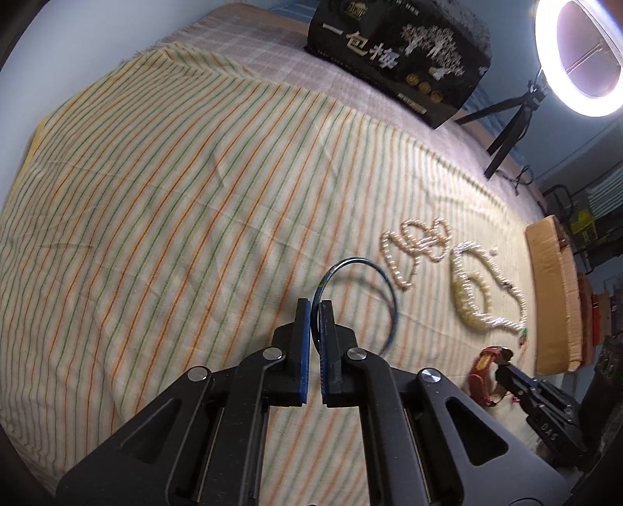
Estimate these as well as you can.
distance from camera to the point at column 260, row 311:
12.8 centimetres
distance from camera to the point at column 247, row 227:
14.1 centimetres
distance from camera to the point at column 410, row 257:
18.0 centimetres
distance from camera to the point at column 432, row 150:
25.1 centimetres
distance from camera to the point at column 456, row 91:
23.0 centimetres
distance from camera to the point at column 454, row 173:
25.5 centimetres
